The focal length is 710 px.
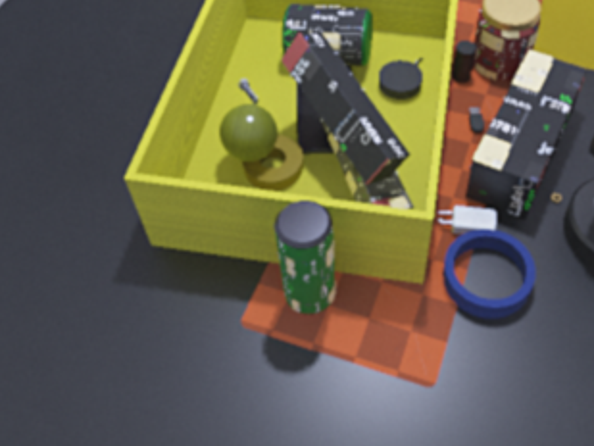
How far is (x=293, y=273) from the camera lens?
2.231 feet

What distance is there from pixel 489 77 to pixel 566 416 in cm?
45.1

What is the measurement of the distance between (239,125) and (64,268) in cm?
24.2

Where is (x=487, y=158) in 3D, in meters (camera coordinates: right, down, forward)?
(0.206, -0.070, 0.755)

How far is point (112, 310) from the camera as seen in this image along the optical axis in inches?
30.10

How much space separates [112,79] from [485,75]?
496mm

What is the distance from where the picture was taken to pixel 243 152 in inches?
31.36

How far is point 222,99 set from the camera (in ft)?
3.027

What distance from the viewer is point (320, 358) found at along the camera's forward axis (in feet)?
2.357

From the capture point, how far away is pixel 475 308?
720 millimetres

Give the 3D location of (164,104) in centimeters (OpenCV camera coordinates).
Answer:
(-14.0, -12.6, 76.1)

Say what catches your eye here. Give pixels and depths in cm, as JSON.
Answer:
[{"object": "box", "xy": [345, 108], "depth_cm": 75.3}, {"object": "jar", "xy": [506, 31], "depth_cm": 84.7}, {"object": "can", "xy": [335, 25], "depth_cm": 88.1}]

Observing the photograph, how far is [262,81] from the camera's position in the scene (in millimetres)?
936

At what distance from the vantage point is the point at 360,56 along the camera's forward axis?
0.890 metres
